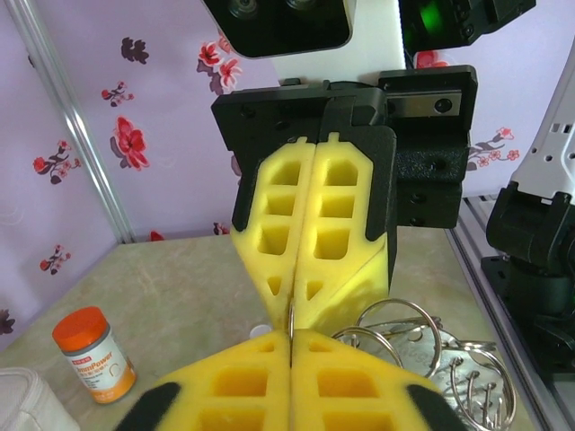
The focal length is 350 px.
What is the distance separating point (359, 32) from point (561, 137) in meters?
0.30

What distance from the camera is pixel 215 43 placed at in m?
0.65

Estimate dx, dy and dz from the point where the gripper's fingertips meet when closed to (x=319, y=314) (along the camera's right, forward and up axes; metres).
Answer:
(0.008, 0.004, 0.002)

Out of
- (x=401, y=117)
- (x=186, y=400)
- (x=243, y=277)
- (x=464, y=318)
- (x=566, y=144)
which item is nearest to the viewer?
(x=186, y=400)

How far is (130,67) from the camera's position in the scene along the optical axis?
0.69 meters

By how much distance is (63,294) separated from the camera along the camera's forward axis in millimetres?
697

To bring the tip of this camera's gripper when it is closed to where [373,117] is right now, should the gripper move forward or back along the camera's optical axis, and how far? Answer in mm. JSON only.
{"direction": "forward", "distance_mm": 23}

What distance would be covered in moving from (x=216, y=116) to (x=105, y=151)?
74.7 cm

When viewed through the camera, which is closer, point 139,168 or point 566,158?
point 566,158

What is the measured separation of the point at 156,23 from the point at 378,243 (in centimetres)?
71.1

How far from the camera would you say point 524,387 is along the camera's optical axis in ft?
1.13

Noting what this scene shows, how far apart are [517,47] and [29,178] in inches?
34.88

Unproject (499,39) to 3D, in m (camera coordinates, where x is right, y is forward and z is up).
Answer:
(0.341, 0.564, 0.285)

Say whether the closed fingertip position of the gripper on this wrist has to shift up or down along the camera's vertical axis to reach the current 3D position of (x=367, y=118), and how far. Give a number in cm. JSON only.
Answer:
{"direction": "up", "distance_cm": 6.2}

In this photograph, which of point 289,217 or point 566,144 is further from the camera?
point 566,144

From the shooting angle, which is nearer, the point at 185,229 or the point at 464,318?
the point at 464,318

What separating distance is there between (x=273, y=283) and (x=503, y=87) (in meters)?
0.66

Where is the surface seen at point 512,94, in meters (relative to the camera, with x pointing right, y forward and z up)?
(0.385, 0.598, 0.206)

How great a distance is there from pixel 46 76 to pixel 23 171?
206 mm

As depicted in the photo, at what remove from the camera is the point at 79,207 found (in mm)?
757

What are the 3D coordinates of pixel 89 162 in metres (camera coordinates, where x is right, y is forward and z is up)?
(-0.443, 0.784, 0.117)

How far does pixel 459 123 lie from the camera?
135mm

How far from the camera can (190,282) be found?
62.4 centimetres

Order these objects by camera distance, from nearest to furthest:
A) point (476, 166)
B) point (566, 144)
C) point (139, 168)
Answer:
point (566, 144), point (476, 166), point (139, 168)

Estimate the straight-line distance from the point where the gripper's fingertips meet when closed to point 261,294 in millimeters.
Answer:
15

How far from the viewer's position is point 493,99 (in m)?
0.61

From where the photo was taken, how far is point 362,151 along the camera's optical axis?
11.4 cm
